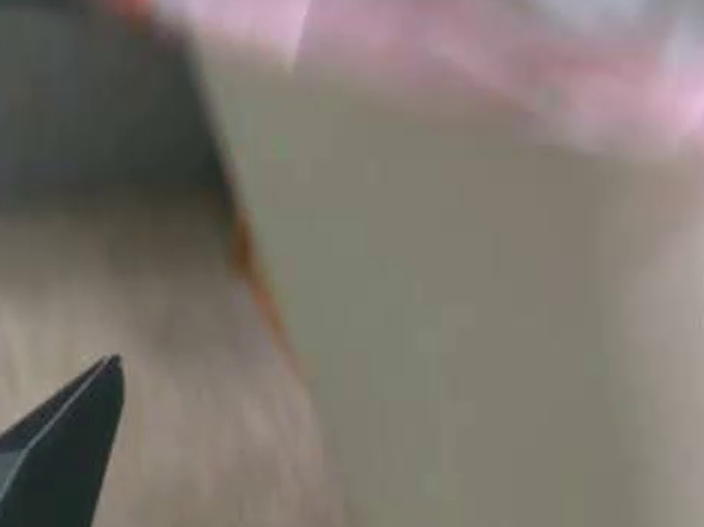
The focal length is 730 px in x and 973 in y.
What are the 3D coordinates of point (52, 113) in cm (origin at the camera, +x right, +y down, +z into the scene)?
(-29.3, -11.0, 71.3)

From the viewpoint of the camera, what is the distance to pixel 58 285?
2.338 ft

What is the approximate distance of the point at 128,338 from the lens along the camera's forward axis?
69.8cm

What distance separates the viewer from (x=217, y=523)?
59.3 cm

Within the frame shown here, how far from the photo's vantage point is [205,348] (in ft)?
2.359

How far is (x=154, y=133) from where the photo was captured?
0.769m

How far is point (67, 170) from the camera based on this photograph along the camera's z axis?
2.445 feet

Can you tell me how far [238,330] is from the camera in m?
0.751

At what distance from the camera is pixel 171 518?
584 millimetres

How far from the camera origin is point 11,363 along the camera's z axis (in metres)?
0.635
